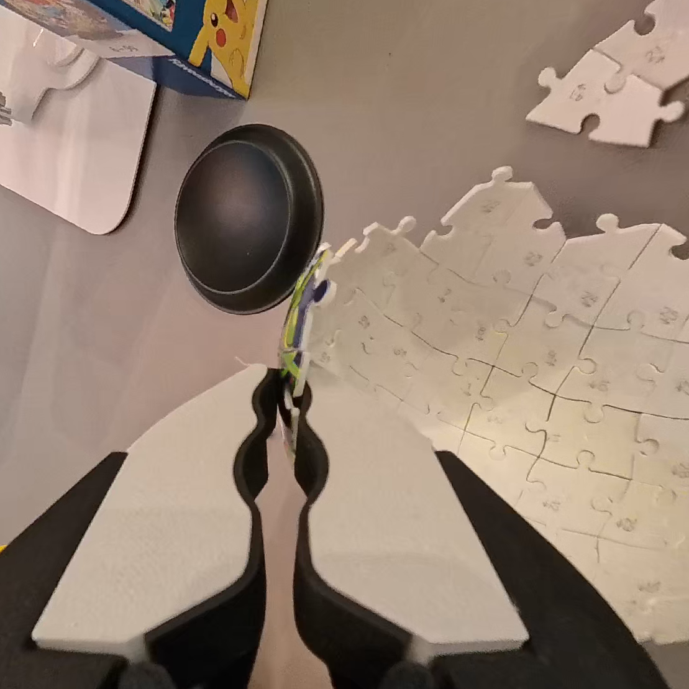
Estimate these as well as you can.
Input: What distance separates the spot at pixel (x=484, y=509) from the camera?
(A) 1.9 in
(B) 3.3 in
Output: B
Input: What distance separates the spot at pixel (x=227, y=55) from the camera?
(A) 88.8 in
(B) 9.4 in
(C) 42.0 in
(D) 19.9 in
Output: B
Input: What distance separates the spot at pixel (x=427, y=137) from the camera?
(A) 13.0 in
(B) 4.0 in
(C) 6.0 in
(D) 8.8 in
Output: D
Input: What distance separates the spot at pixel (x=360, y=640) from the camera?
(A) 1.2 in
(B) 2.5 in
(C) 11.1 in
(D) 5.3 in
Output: B
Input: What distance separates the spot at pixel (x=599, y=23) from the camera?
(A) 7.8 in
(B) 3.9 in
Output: A
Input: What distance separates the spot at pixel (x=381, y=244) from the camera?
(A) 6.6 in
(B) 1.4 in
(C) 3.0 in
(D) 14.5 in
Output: A
